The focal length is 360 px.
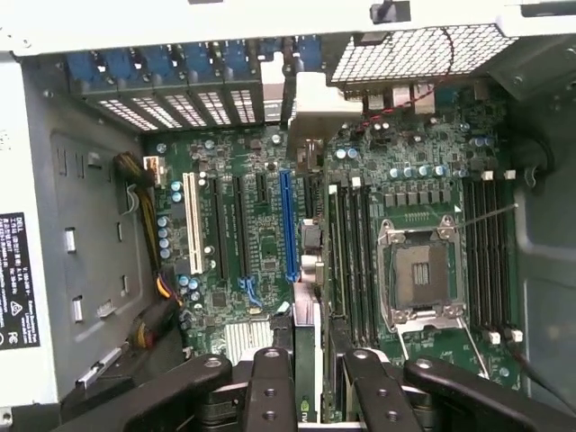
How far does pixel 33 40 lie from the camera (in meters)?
0.16

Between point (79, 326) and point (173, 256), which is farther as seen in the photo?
point (173, 256)

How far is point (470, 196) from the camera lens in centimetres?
31.6

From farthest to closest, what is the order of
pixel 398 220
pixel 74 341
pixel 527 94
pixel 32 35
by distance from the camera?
pixel 398 220 > pixel 527 94 > pixel 74 341 > pixel 32 35

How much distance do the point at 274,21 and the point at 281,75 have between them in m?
0.05

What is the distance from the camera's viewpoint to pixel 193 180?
29.6 cm

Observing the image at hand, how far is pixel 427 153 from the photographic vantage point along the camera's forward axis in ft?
1.04

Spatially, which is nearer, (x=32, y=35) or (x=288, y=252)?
(x=32, y=35)

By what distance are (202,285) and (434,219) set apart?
21.6cm

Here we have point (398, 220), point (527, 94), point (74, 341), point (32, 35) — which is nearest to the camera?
point (32, 35)

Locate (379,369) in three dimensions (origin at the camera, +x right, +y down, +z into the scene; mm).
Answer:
(26, 42, 99)

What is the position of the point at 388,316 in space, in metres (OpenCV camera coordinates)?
(0.091, 0.086, 0.317)

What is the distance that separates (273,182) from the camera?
12.26 inches

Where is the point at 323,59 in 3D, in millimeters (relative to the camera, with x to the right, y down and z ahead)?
(21, -91, 199)

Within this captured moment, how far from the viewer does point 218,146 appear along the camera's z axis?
0.31 meters

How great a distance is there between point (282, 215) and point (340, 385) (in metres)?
0.21

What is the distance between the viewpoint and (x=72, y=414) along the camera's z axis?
173mm

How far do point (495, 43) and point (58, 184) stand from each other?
10.77 inches

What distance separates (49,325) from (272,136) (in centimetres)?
21.5

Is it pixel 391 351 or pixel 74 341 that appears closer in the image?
pixel 74 341

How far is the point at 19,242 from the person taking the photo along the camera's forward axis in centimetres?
16.5

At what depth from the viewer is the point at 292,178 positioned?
312mm

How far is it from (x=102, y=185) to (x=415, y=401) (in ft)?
0.72
